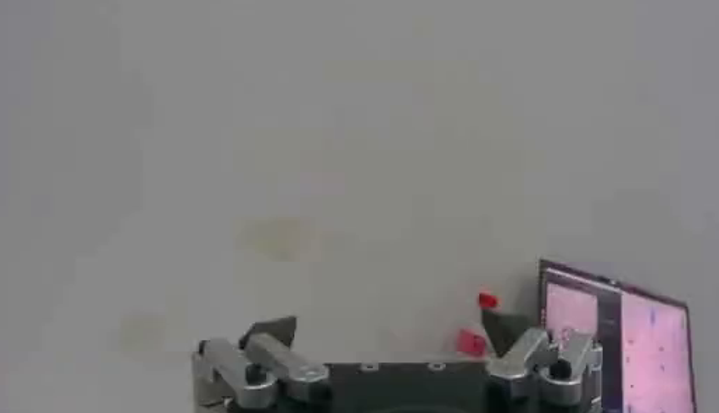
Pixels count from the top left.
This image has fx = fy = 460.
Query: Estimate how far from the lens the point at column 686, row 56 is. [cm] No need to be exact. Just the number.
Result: 83
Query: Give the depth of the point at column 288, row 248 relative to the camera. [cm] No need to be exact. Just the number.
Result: 68
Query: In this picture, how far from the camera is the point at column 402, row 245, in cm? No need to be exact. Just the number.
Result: 72
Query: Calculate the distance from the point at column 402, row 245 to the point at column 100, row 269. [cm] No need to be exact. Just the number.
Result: 43
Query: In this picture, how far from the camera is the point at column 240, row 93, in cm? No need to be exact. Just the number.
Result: 66
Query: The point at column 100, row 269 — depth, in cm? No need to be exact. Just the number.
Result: 63
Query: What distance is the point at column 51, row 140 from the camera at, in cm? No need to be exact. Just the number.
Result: 62
